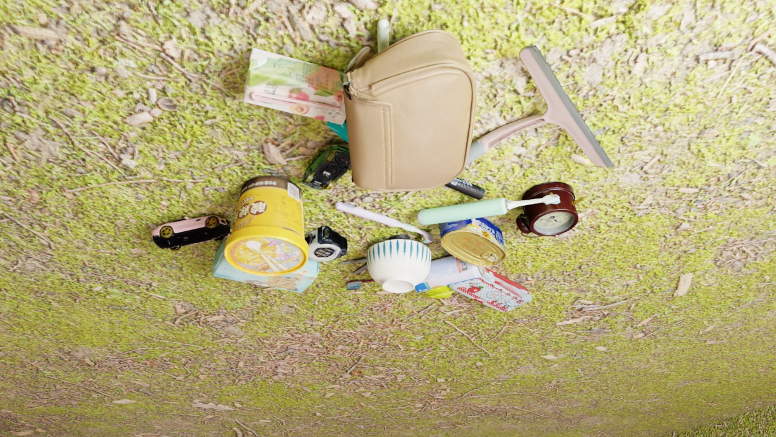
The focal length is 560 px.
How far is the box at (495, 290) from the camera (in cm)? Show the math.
Opposite edges: (448, 285), (531, 299)
True size ≈ 17.1 cm
Apparent size = √((531 − 448)² + (299 − 285)²) = 84 px
Depth = focal length × true size ÷ apparent size = 560 × 17.1 ÷ 84 = 114.0 cm
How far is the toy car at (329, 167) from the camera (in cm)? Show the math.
Opposite edges: (308, 186), (347, 147)
True size ≈ 7.7 cm
Apparent size = √((347 − 308)² + (186 − 147)²) = 55 px
Depth = focal length × true size ÷ apparent size = 560 × 7.7 ÷ 55 = 78.4 cm
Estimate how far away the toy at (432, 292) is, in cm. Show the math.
Opposite edges: (415, 290), (453, 291)
True size ≈ 7.7 cm
Apparent size = √((453 − 415)² + (291 − 290)²) = 38 px
Depth = focal length × true size ÷ apparent size = 560 × 7.7 ÷ 38 = 113.5 cm
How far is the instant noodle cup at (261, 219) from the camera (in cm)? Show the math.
Opposite edges: (266, 175), (266, 275)
True size ≈ 14.7 cm
Apparent size = 275 − 175 = 100 px
Depth = focal length × true size ÷ apparent size = 560 × 14.7 ÷ 100 = 82.3 cm
